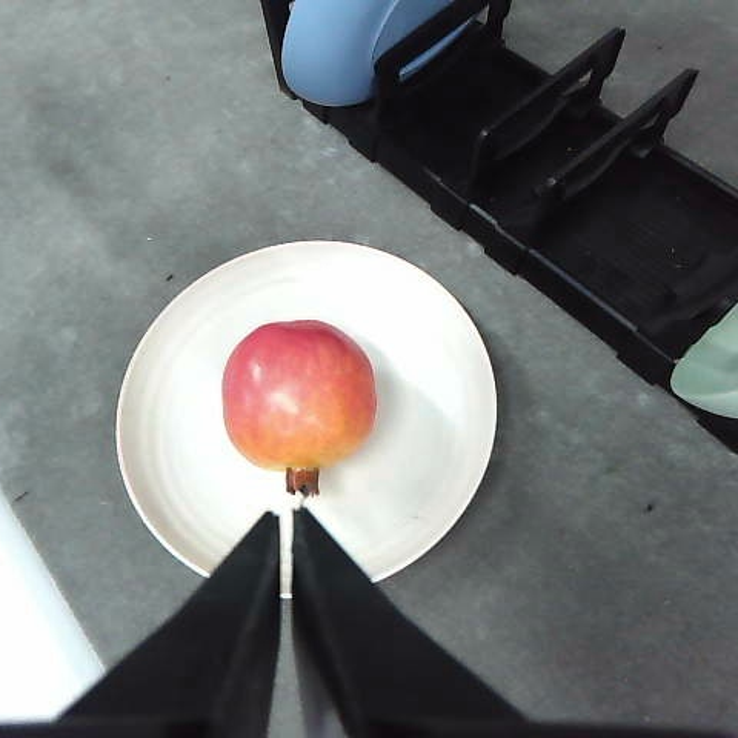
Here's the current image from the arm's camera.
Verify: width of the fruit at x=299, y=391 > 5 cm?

yes

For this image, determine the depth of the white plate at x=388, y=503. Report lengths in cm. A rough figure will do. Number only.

36

